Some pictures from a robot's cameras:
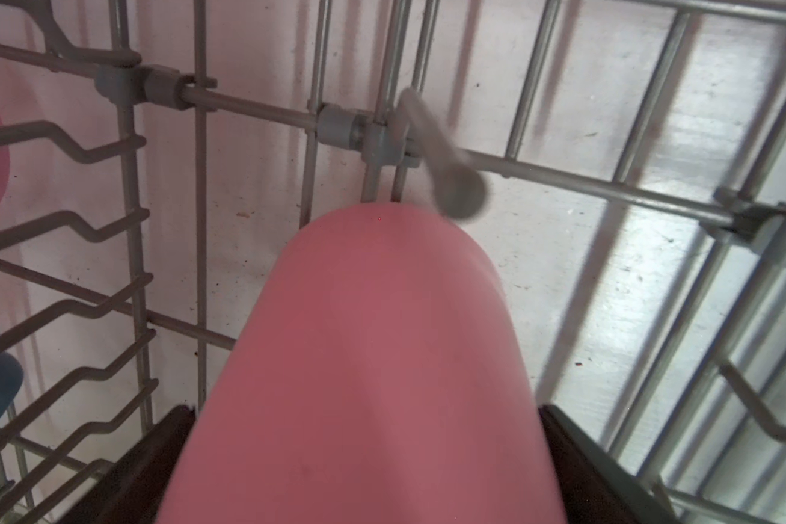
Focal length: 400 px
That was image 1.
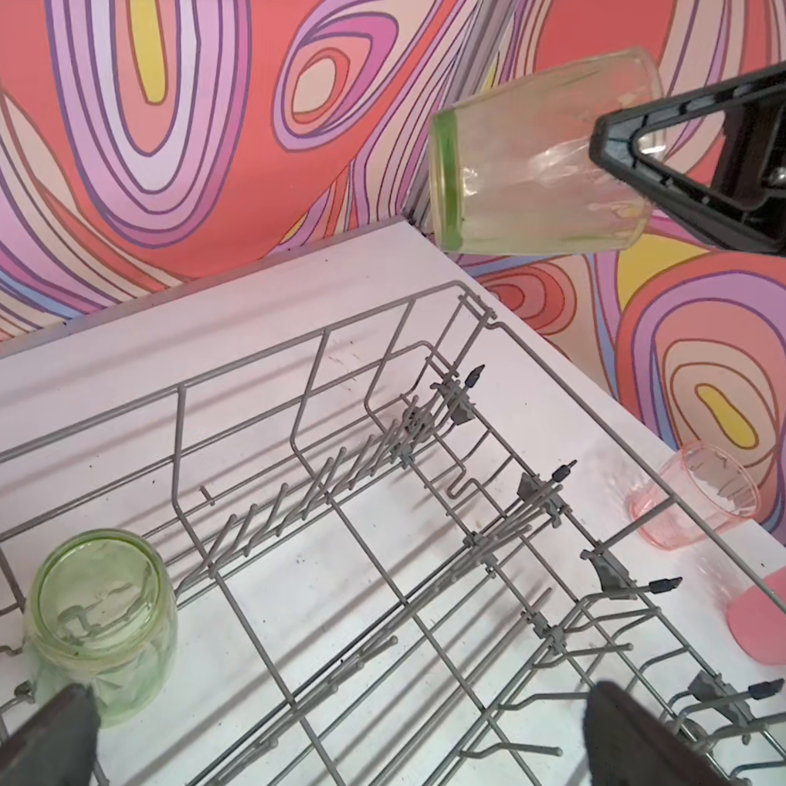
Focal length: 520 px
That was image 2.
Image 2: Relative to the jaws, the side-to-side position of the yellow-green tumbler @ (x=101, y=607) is 115 mm left.
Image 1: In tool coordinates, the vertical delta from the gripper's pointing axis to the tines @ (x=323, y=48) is 73 mm up.
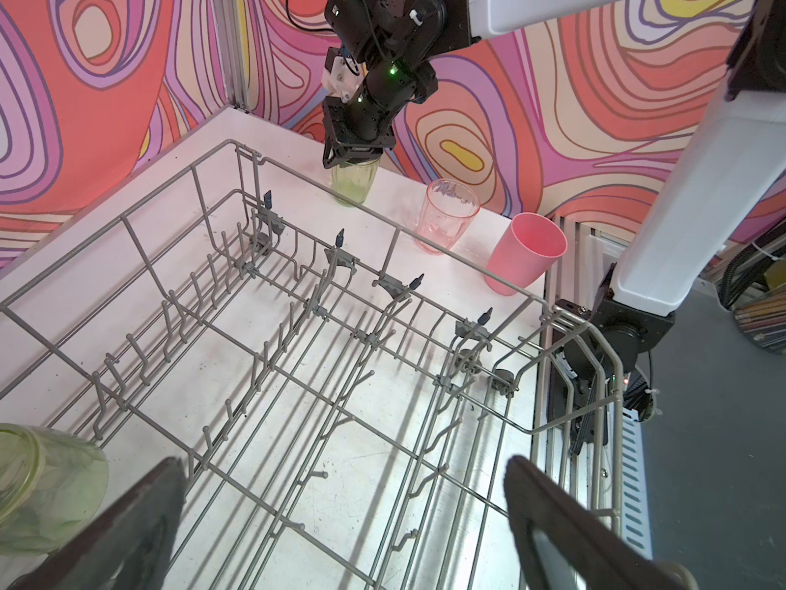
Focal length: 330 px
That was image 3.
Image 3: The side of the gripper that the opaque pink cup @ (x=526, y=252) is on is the right.
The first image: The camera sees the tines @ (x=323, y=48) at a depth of 112 mm.
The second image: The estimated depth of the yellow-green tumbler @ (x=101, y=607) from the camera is 254 mm.
